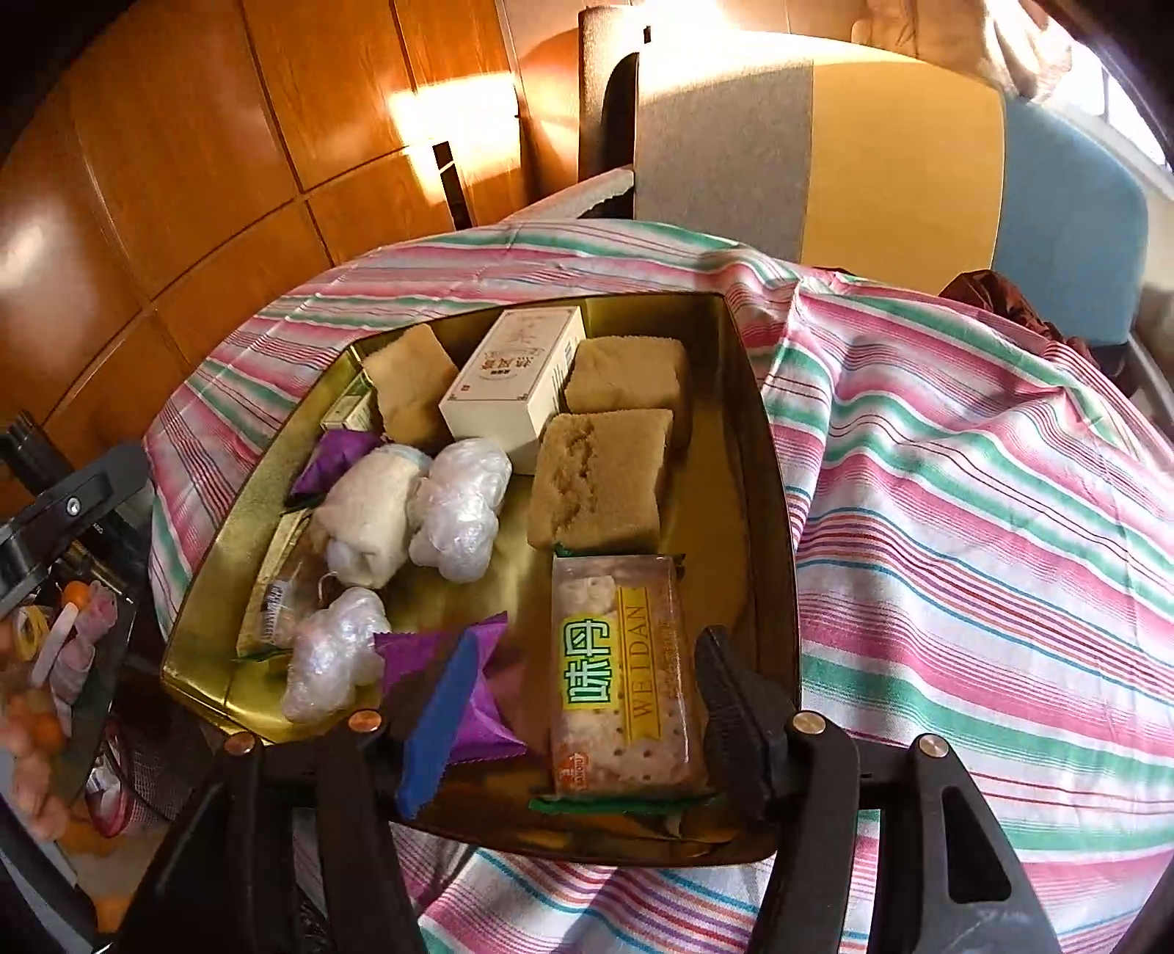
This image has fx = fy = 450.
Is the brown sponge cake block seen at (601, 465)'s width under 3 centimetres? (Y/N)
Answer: N
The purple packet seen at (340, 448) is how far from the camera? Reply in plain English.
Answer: The depth is 23.7 centimetres.
